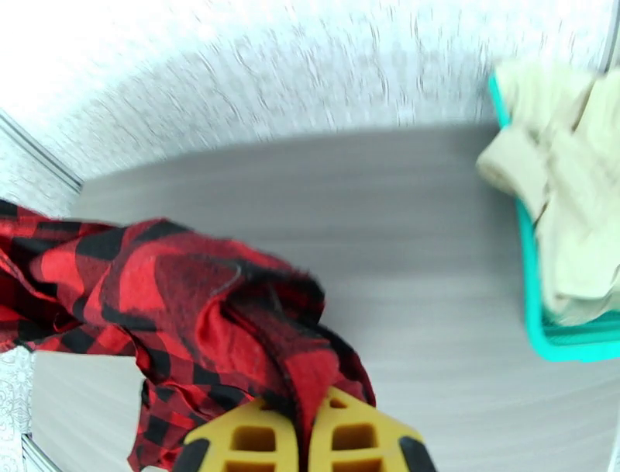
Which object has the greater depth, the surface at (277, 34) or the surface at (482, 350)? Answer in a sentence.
Of the surface at (277, 34) and the surface at (482, 350), the more distant from the viewpoint is the surface at (277, 34).

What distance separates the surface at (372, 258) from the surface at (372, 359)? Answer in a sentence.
Going straight from the surface at (372, 258) to the surface at (372, 359) covers 11.9 cm.

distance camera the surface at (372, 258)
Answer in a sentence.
Looking through the camera, the surface at (372, 258) is about 38.9 cm away.

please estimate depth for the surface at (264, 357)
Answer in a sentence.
From the viewpoint of this photo, the surface at (264, 357) is 7.4 cm away.

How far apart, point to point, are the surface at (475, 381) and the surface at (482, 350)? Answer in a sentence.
The real-world distance between the surface at (475, 381) and the surface at (482, 350) is approximately 3.5 cm.

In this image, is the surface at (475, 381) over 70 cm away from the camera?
Nope.

